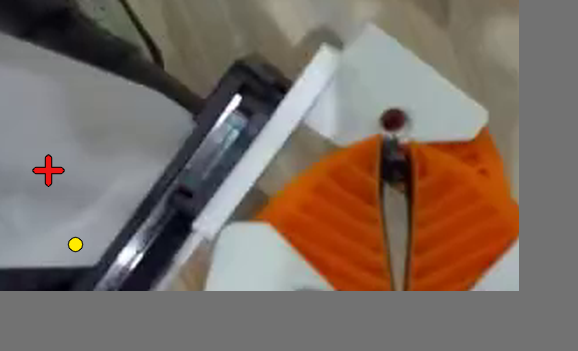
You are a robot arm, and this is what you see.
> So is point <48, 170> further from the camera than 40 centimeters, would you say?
nope
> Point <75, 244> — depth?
The depth is 20.3 centimeters.
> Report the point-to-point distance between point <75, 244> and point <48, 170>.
approx 3.0 centimeters
